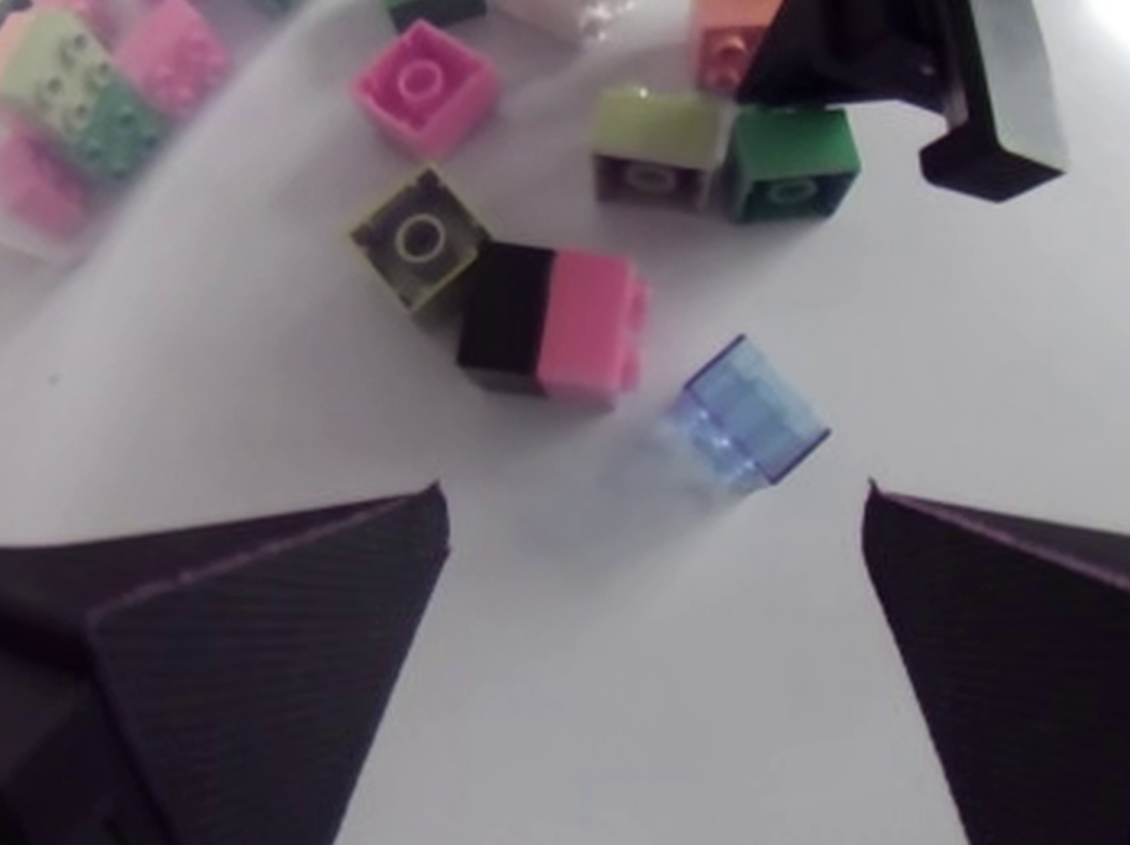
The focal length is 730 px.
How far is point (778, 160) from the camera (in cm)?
18.2
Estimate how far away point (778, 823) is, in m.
0.165
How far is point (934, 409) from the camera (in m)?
0.197
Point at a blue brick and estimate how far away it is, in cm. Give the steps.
Pixel: (746, 406)
Edges: (694, 376), (782, 476)
Span in the image = sqrt((782 - 694)**2 + (476 - 376)**2) = 133 px
Real span ~ 3.0 cm
Distance from the camera = focal length * real span / span in the image = 730 * 3.0 / 133 = 16.5 cm
